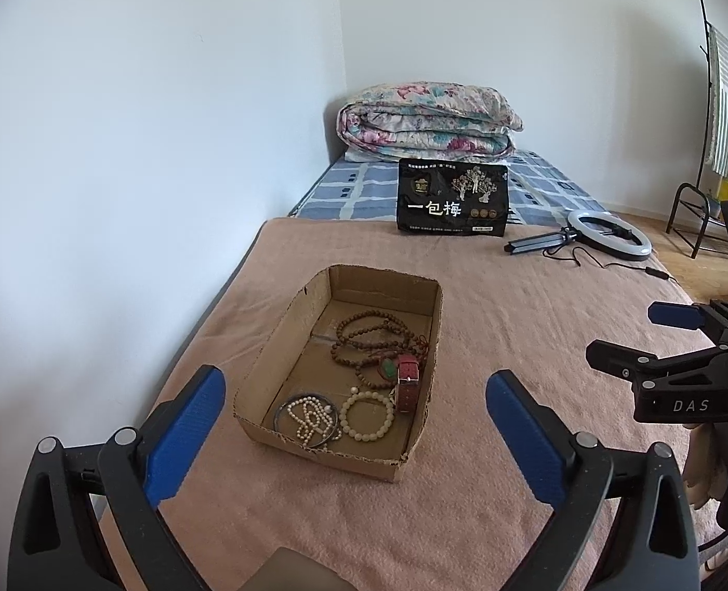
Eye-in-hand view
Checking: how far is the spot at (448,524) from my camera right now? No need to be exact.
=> About 23 cm
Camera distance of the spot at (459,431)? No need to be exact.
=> About 31 cm
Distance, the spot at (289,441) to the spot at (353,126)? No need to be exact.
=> About 116 cm
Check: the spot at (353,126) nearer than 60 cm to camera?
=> No
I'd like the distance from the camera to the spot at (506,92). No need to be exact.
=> About 133 cm
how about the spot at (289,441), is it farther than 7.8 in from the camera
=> Yes
